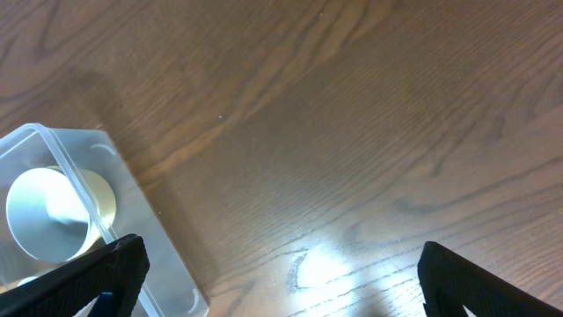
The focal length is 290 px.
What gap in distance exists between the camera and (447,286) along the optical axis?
0.258ft

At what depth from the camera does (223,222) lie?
377mm

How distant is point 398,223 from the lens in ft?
1.106

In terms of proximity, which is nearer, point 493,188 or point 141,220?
point 493,188

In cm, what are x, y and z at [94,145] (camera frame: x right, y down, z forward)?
(-23.6, -1.5, 36.2)

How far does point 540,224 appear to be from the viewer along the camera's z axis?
0.310 m

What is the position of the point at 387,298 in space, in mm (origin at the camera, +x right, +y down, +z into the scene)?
(134, 174, 351)

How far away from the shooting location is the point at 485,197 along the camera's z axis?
316mm

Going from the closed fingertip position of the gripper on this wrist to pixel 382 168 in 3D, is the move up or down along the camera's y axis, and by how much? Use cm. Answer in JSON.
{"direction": "up", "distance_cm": 2.2}

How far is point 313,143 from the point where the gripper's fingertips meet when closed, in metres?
0.256

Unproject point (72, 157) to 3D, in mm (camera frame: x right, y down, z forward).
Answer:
(-229, 0, 314)

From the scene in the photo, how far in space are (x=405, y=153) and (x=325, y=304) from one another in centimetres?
21.6

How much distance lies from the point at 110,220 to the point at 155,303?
0.358ft

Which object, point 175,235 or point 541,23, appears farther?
point 175,235

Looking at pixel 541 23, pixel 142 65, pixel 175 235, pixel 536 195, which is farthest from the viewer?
pixel 175 235

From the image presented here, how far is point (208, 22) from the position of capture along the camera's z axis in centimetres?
34.6

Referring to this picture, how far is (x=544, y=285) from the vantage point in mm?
317

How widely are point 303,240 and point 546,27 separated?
0.343 meters

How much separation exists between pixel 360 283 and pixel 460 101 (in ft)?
0.798

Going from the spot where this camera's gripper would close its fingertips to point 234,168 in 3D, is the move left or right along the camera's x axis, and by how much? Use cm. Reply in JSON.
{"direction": "left", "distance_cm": 5.6}

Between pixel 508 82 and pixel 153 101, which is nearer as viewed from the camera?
pixel 508 82

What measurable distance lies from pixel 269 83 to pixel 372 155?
0.148 m

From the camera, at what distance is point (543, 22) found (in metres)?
0.286

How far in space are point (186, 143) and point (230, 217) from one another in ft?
0.373

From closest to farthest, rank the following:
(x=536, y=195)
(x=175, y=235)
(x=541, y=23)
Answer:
(x=541, y=23), (x=536, y=195), (x=175, y=235)

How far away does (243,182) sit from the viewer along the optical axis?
1.196ft

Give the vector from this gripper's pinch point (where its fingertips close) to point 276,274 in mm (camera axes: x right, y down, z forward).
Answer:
(-3, 118, 279)
